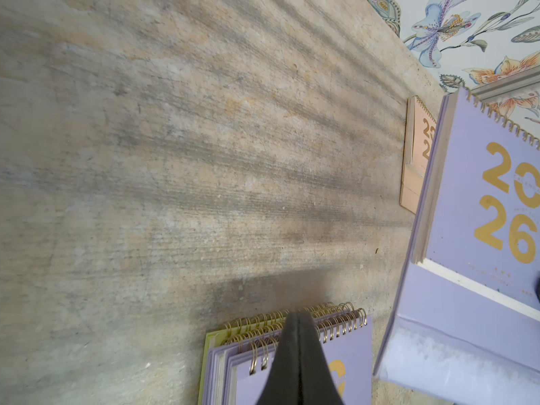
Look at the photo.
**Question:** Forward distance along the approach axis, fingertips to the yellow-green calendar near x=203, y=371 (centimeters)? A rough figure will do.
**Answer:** approx. 4 centimeters

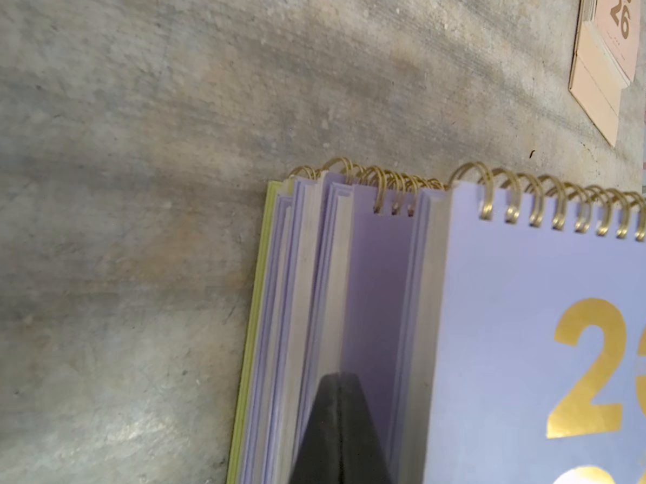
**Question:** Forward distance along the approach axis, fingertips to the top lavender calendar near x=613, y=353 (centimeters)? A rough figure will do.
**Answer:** approx. 2 centimeters

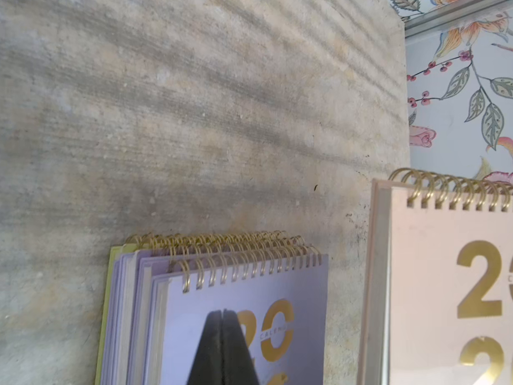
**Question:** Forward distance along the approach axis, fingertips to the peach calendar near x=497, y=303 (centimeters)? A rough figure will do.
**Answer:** approx. 4 centimeters

